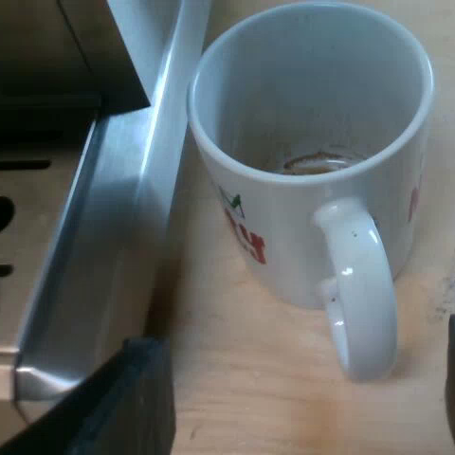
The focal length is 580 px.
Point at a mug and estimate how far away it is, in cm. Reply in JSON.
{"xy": [311, 179], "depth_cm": 17.3}
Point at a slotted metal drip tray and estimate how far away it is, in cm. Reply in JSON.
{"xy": [33, 216], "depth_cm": 22.3}
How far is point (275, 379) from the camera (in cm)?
24.1
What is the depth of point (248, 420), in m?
0.23
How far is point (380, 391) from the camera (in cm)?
23.4
